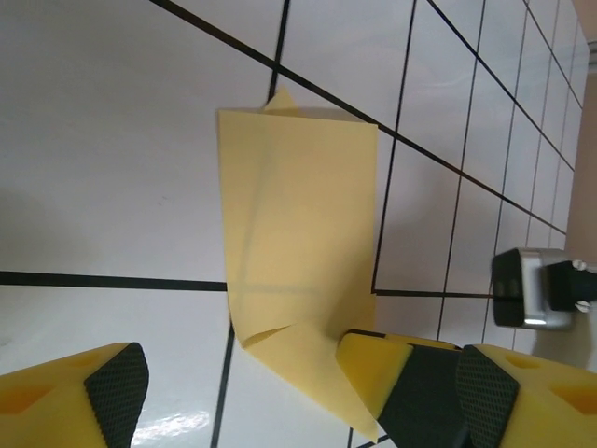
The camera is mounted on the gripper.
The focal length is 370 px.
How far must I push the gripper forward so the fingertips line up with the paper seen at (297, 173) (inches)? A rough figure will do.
4 inches
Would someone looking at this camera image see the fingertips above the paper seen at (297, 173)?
no
